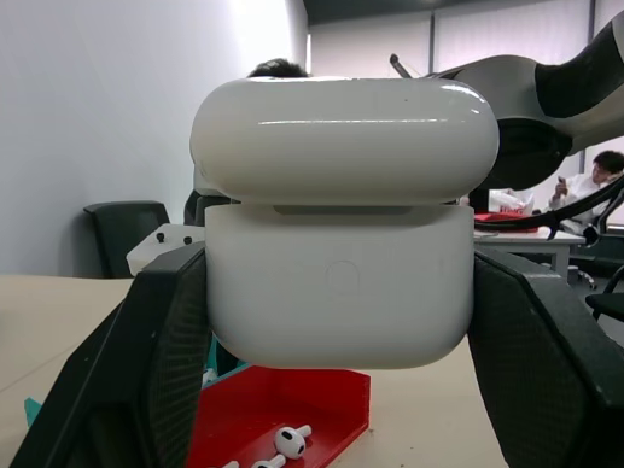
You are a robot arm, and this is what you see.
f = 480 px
Input: Tell me the distance from the camera to the point at (304,302). Measure in m.
Output: 0.086
Input: Give a pixel on the white case, and its distance along the optical axis in m.
Output: (339,262), 0.086 m
